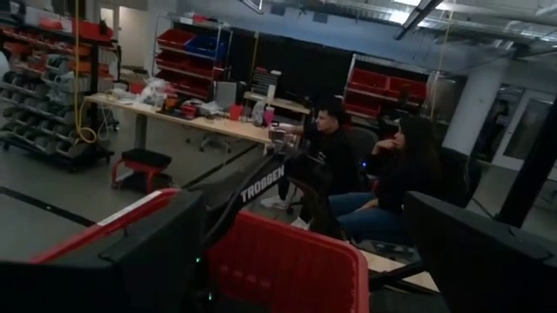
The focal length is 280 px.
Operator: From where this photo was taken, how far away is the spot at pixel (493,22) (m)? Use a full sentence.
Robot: The range from the camera to the spot at pixel (493,22) is 4.195 m.
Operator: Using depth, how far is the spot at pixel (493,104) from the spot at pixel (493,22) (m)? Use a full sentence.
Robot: In the real scene, the spot at pixel (493,104) and the spot at pixel (493,22) are separated by 1.269 m, point to point.
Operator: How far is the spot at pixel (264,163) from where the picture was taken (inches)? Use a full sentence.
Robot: Relative to the camera, the spot at pixel (264,163) sits at a depth of 17.0 in.
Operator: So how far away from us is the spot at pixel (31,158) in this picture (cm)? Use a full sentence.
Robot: The z-distance from the camera to the spot at pixel (31,158) is 282.9 cm.
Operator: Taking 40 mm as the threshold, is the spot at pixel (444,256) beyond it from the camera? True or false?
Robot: true
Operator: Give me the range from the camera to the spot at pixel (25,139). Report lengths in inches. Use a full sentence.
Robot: Relative to the camera, the spot at pixel (25,139) sits at a depth of 107.7 in.
